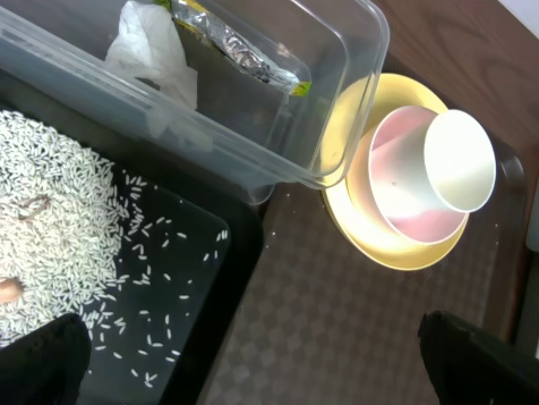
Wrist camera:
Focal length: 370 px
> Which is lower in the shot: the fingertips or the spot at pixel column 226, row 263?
The fingertips.
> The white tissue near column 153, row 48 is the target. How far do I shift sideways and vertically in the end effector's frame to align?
Left: 6.8 centimeters / up: 5.6 centimeters.
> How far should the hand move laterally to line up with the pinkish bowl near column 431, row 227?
Right: 15.3 centimeters.
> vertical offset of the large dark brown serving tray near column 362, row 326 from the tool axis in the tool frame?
Down: 17.4 centimeters.
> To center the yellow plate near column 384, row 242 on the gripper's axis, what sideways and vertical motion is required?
Right: 12.1 centimeters / down: 10.7 centimeters.
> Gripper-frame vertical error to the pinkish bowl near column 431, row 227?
Down: 8.4 centimeters.
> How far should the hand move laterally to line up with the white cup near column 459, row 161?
Right: 16.1 centimeters.
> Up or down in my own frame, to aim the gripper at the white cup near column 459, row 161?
Down.
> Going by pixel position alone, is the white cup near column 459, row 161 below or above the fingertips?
Above.
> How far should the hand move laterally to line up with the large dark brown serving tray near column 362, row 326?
Right: 10.1 centimeters.
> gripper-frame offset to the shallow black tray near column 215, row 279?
Left: 2.7 centimeters / down: 10.5 centimeters / forward: 15.6 centimeters.
